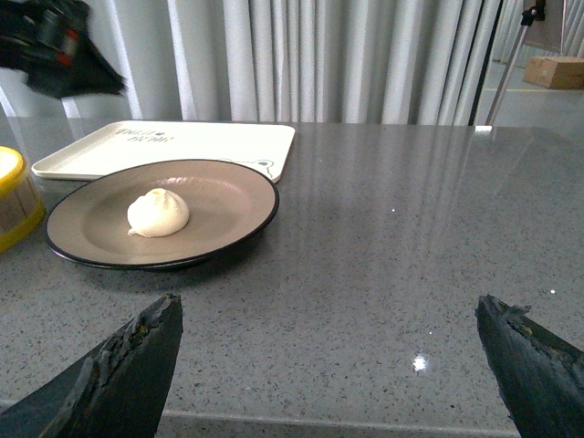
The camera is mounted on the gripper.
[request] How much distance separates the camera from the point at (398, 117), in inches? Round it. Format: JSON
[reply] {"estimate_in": 31}
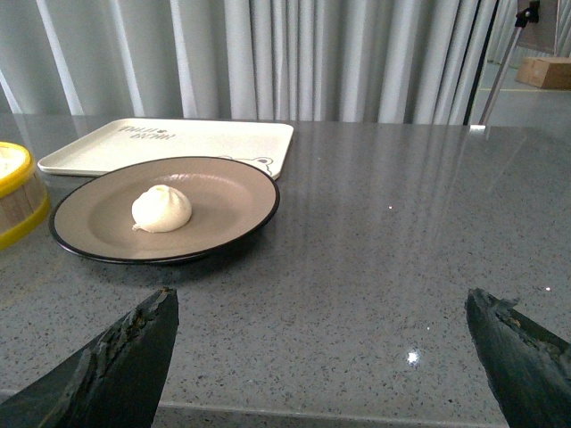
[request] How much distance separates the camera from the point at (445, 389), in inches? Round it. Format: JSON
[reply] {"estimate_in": 9}
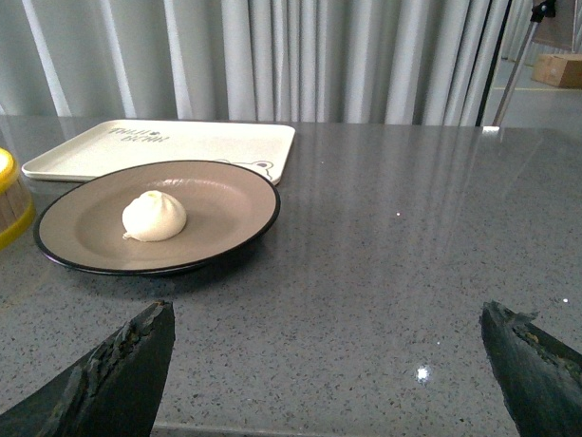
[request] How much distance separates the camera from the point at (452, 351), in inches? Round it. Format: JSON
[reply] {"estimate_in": 11}
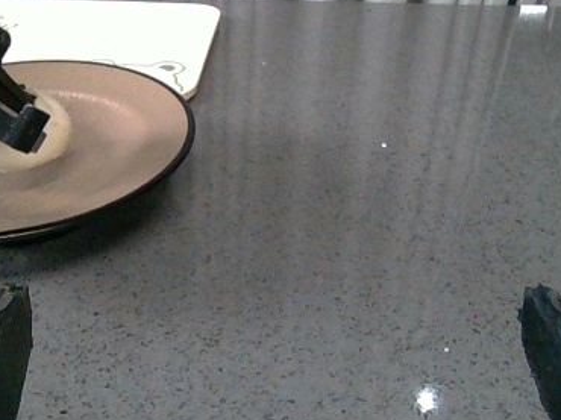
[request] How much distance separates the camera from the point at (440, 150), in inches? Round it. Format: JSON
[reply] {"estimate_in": 18}
